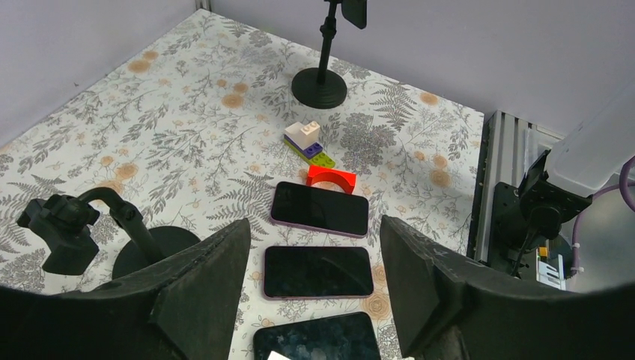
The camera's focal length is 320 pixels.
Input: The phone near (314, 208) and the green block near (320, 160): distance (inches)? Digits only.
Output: 3.6
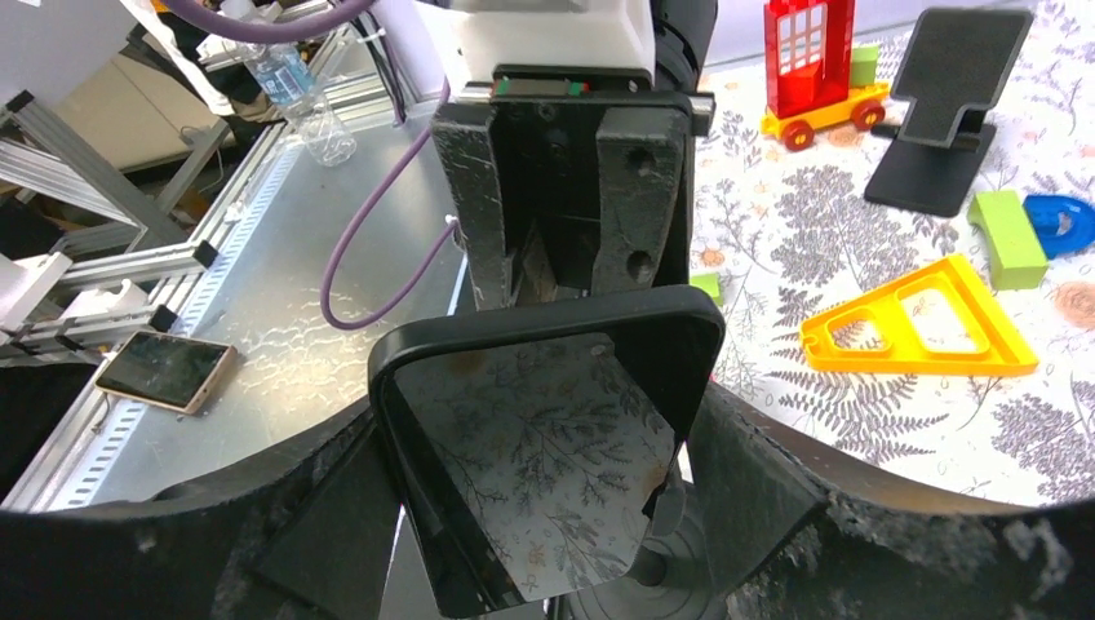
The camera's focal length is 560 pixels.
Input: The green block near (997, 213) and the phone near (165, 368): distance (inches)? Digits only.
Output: 30.2
